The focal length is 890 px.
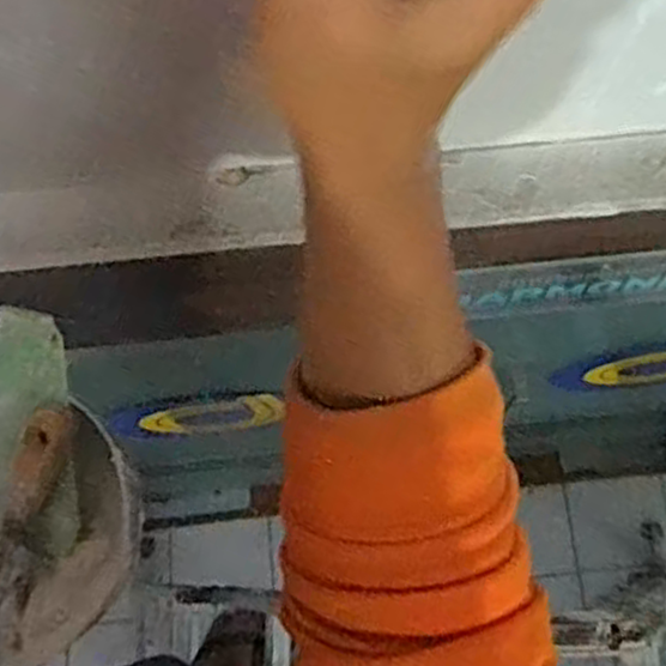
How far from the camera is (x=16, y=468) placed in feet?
1.855

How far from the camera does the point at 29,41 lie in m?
0.419

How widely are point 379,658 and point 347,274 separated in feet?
0.461

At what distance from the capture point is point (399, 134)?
0.261 metres

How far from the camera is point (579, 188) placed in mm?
563

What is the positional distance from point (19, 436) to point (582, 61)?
15.87 inches

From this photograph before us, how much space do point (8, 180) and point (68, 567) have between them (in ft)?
0.792

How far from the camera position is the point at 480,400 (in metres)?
0.322

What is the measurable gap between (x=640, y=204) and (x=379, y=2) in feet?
1.306

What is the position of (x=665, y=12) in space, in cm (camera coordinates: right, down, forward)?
(17.1, -16.4, 43.6)

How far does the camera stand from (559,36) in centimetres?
44.8

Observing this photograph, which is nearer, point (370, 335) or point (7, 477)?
point (370, 335)

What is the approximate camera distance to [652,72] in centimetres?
49.8

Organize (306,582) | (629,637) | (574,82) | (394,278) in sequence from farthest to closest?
(629,637) > (574,82) > (306,582) > (394,278)

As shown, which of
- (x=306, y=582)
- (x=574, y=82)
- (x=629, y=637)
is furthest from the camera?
(x=629, y=637)

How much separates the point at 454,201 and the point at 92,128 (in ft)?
0.739

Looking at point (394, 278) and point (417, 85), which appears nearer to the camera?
point (417, 85)

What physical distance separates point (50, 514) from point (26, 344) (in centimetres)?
10.6

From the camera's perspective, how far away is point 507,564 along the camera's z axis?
13.03 inches

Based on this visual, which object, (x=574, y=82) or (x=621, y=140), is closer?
(x=574, y=82)

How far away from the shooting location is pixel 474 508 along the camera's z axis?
32.2 cm

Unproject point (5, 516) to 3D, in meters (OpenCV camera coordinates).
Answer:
(-0.202, 0.112, 0.570)

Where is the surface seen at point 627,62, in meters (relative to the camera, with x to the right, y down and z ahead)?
(0.166, -0.152, 0.481)
